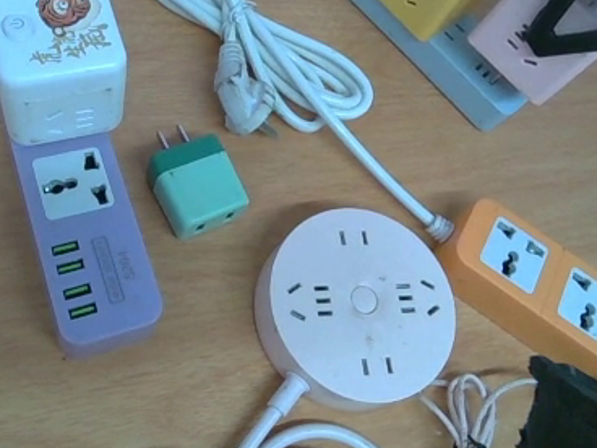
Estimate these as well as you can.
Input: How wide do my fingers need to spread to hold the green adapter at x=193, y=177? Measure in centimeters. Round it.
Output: 4cm
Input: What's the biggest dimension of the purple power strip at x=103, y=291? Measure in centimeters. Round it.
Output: 11cm
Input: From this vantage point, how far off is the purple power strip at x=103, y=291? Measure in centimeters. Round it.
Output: 29cm
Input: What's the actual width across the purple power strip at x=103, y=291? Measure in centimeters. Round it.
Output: 5cm
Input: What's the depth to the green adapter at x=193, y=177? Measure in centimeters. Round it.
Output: 33cm
